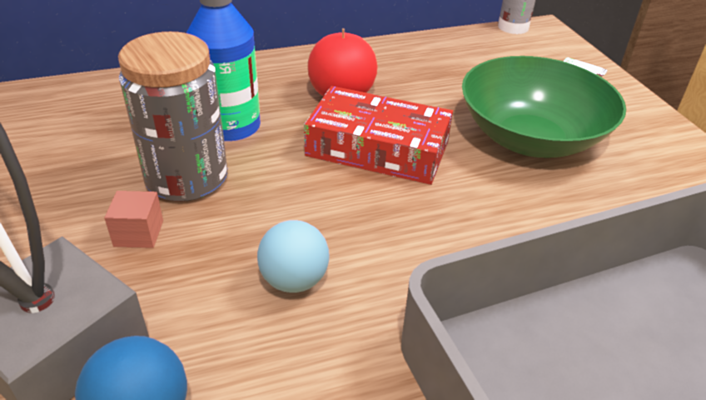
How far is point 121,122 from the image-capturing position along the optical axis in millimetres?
678

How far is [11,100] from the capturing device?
27.76 inches

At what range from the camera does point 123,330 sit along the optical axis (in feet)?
1.438

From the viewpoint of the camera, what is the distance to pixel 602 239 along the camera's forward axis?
496mm

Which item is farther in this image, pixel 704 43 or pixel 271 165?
pixel 704 43

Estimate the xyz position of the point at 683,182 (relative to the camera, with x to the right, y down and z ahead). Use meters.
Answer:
(0.332, -0.017, 0.628)

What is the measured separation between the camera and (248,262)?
528 mm

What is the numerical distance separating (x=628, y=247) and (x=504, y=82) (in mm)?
266

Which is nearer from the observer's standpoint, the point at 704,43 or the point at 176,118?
the point at 176,118

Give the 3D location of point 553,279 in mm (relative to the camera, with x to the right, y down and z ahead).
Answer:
(162, 64, 506)

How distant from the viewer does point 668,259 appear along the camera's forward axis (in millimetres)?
541

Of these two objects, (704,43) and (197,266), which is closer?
(197,266)

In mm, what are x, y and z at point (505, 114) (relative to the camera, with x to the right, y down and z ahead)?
(172, -96, 704)

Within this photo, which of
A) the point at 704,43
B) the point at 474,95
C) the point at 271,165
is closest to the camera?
the point at 271,165

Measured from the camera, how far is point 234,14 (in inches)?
23.41

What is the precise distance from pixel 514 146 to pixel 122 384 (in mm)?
419

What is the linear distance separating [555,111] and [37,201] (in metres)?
0.545

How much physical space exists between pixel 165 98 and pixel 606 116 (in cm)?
44.5

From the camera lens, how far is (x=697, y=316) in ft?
1.620

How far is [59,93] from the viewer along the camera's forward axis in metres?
0.719

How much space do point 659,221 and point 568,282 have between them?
0.291 ft

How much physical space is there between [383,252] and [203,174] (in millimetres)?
177

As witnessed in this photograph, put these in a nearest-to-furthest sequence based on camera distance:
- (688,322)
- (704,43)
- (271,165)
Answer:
1. (688,322)
2. (271,165)
3. (704,43)
